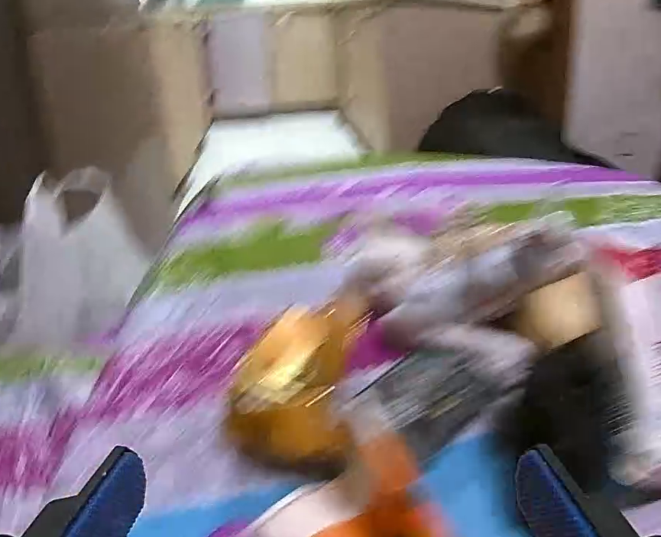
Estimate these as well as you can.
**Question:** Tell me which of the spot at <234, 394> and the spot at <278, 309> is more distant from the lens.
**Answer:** the spot at <278, 309>

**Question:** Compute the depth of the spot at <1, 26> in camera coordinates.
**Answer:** 55.0 cm or so.

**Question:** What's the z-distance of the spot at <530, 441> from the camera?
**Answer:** 16.5 cm, roughly.

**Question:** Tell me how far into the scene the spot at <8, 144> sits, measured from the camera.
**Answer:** Its depth is about 64.6 cm.

